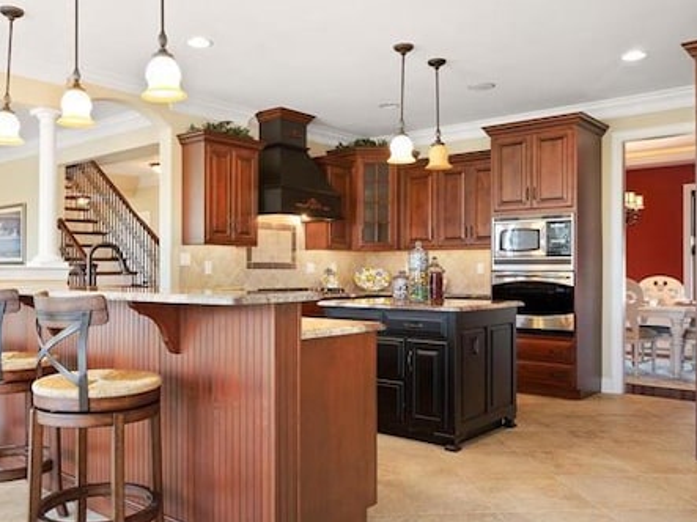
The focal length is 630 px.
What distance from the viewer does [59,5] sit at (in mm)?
3614

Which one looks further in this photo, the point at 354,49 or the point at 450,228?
the point at 450,228

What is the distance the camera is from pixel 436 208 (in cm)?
711

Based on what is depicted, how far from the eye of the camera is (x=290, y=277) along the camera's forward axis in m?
7.22

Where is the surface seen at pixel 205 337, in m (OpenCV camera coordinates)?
(-0.58, 0.31, 2.47)

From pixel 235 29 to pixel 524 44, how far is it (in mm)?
2065

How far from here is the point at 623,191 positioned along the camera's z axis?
625 centimetres

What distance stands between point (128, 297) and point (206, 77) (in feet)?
10.7

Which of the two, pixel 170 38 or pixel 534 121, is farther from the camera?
pixel 534 121

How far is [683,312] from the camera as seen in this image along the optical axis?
22.5 ft

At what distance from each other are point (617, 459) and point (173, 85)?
133 inches

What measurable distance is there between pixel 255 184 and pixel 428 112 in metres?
1.94

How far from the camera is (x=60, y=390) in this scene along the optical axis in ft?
7.03

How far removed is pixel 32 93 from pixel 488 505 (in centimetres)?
419

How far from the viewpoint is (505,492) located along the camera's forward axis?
334cm

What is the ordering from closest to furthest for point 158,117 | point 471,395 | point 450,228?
point 471,395
point 158,117
point 450,228

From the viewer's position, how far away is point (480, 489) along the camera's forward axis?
11.1 feet

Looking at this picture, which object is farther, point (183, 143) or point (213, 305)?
point (183, 143)

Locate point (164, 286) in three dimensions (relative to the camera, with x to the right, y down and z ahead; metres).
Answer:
(-1.77, 0.25, 5.86)

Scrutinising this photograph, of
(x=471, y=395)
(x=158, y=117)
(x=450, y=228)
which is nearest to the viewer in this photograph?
(x=471, y=395)

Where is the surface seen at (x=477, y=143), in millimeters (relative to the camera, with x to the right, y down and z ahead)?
(1415, -1301, 7103)

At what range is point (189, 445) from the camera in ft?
8.28

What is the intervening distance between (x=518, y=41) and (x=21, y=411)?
13.4 ft
